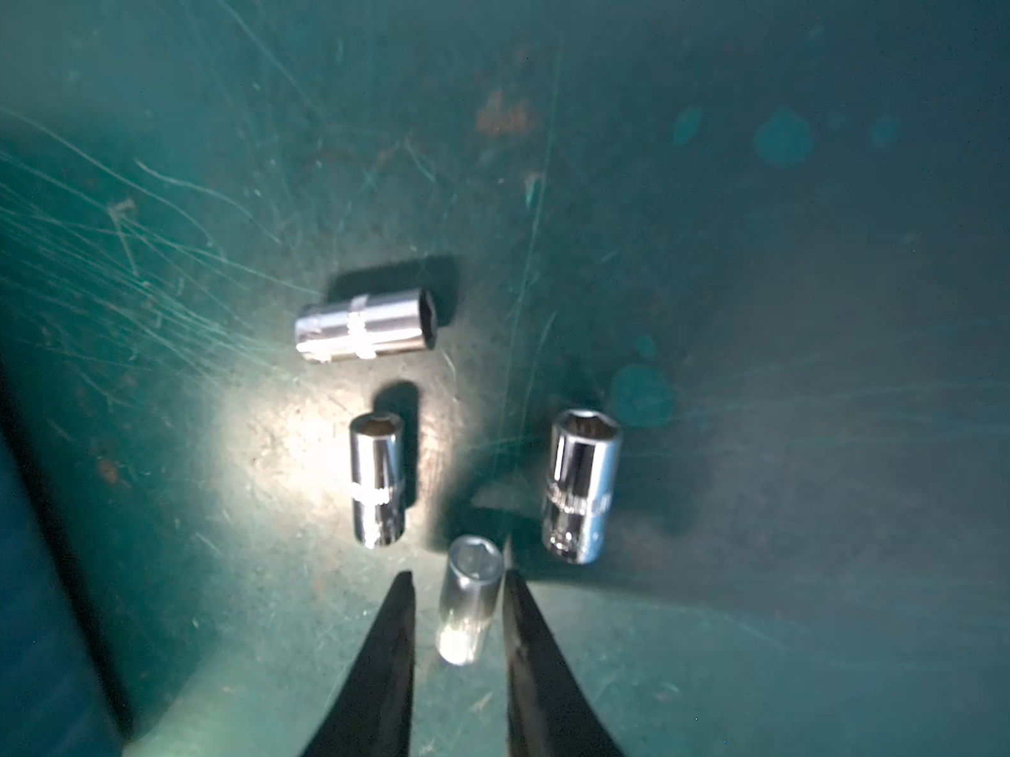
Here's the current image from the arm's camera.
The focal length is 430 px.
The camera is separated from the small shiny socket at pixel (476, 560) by 9 centimetres.
